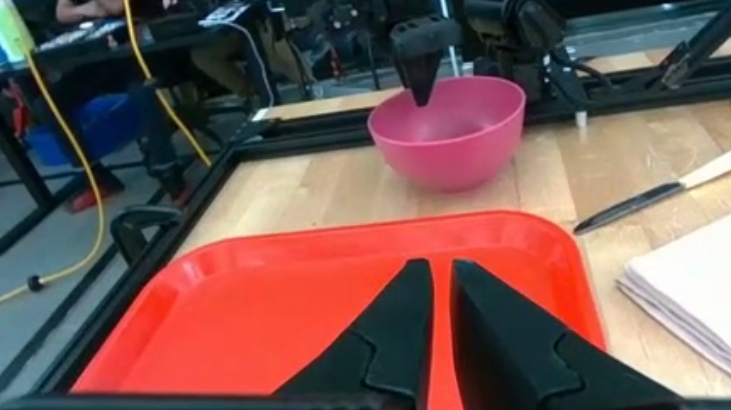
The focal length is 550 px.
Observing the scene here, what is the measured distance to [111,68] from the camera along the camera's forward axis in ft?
7.71

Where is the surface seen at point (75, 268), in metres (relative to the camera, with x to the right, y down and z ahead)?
(-1.181, 0.259, 2.295)

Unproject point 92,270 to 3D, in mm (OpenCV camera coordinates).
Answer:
(-1088, 260, 2244)

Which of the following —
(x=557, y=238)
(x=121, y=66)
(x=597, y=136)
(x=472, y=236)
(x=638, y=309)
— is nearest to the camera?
(x=638, y=309)

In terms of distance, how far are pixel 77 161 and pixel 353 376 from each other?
112.45 inches

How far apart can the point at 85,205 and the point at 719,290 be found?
2903mm

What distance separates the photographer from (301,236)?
0.49 m

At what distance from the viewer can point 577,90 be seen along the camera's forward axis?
1.961ft

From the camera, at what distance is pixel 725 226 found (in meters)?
0.39

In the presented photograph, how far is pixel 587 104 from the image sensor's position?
0.59 meters

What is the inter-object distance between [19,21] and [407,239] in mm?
2170

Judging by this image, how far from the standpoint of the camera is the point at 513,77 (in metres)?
0.60

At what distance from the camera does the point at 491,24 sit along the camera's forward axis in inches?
22.04

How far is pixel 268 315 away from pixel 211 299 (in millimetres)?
67

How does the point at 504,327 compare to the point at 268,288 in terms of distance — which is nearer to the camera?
the point at 504,327

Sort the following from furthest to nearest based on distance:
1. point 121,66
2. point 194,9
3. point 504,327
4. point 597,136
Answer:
point 121,66, point 194,9, point 597,136, point 504,327

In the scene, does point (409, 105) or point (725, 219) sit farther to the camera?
point (409, 105)

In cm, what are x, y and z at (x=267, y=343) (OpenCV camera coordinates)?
(-7.3, 10.4, 41.8)

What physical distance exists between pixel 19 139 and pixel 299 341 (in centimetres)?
302.0

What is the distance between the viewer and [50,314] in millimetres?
2060

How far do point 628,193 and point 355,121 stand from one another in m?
0.35

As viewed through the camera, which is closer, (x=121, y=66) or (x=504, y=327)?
(x=504, y=327)

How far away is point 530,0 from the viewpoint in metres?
0.54
